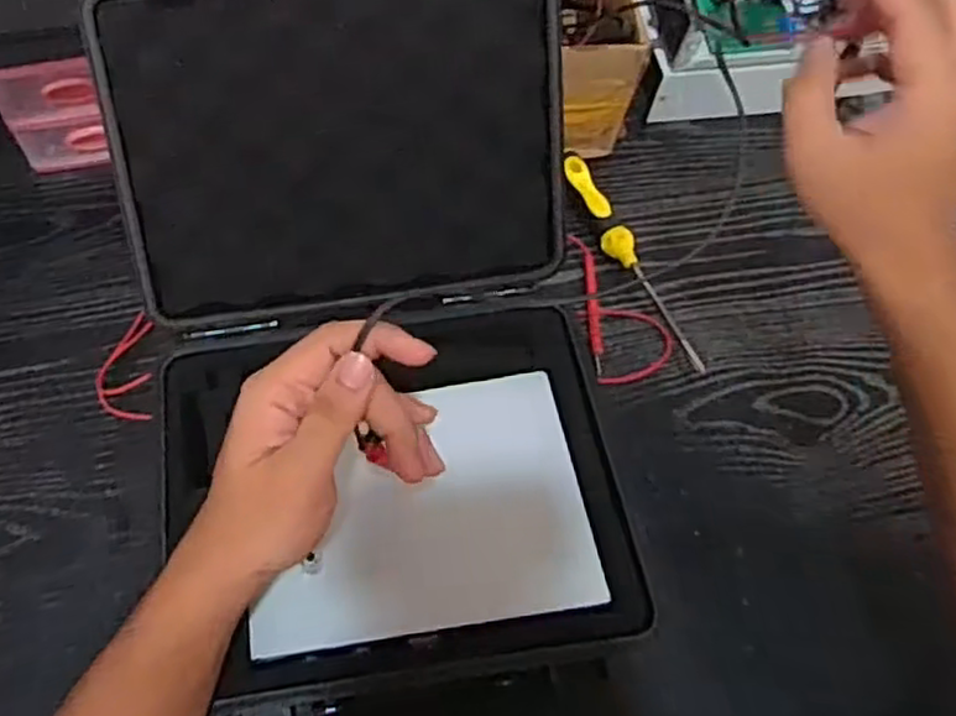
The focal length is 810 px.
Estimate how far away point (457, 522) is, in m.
0.49
